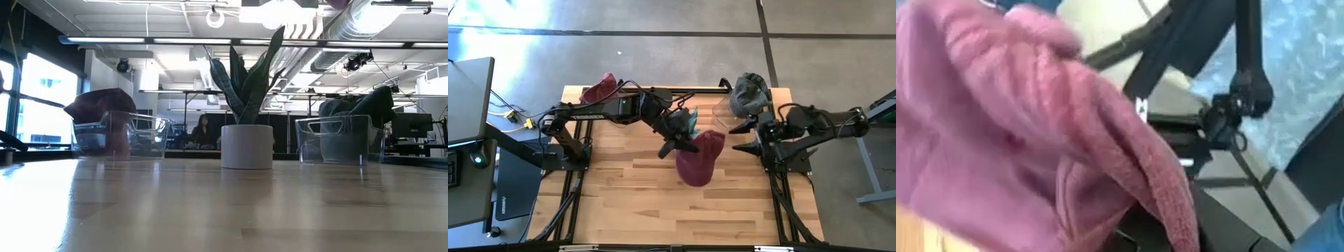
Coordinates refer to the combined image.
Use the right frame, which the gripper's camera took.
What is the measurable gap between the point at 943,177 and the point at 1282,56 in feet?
7.907

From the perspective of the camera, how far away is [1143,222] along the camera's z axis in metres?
0.080

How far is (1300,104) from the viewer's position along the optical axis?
2.252 m

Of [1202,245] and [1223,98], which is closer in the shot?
[1202,245]

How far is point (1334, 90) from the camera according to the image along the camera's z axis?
2.097 m

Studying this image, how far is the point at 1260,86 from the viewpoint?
74.9 centimetres

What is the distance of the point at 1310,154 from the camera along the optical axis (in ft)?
7.365

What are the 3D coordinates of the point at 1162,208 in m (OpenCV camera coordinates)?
(0.009, 0.017, 0.083)

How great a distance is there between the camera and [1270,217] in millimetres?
2159

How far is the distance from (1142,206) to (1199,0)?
20.70 inches

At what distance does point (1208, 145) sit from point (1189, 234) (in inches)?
31.77

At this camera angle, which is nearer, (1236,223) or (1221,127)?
(1236,223)

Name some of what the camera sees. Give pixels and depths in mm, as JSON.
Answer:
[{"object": "hat", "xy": [1173, 224], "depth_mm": 78}]

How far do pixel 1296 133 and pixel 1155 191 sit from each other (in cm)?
242.4

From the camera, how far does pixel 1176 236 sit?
0.246 feet

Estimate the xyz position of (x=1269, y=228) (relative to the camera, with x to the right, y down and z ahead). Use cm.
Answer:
(77.7, 53.2, 208.1)

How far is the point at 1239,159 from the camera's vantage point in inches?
95.40

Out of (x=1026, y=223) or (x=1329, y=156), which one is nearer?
(x=1026, y=223)
